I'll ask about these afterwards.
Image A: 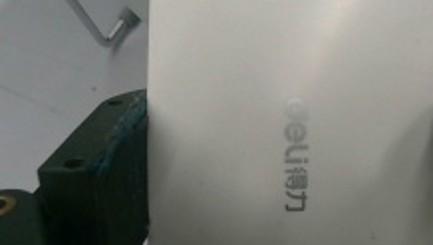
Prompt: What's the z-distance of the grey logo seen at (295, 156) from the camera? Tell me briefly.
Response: About 10 cm.

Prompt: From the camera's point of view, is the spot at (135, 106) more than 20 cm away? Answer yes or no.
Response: No.

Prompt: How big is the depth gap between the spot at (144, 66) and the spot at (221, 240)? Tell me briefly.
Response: by 16 cm

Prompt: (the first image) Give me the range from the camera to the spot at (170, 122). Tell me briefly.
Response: Estimated at 10 cm.

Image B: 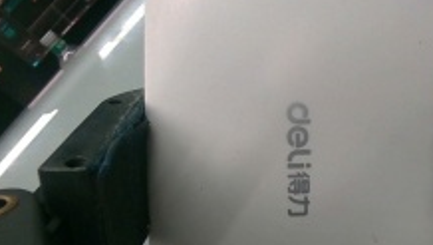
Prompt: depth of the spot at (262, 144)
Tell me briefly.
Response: Around 10 cm.

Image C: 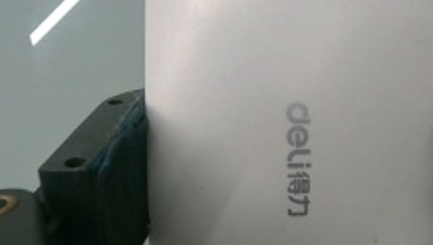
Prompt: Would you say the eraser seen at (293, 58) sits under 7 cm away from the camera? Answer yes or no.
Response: No.

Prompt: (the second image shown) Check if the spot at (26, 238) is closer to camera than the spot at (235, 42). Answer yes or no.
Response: Yes.

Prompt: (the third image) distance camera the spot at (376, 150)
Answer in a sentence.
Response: I'd say 9 cm.

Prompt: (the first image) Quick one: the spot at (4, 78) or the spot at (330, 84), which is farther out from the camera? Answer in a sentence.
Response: I think the spot at (4, 78).

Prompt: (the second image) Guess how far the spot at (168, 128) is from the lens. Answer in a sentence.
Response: The spot at (168, 128) sits about 10 cm away.

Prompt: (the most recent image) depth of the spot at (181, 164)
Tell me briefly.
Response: Around 10 cm.

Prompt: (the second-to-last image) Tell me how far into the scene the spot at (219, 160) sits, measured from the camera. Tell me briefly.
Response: Estimated at 10 cm.

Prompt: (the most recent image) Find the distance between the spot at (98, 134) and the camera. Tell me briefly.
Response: Depth: 9 cm.

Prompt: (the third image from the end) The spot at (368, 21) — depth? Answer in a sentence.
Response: The camera is 10 cm from the spot at (368, 21).

